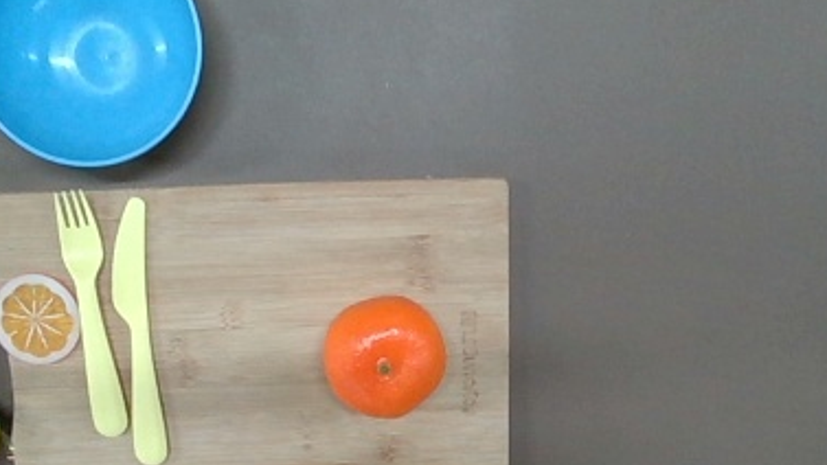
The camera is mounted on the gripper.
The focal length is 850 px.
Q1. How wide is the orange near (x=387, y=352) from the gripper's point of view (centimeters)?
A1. 7.3 cm.

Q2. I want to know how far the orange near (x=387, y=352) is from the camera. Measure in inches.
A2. 19.5 in.

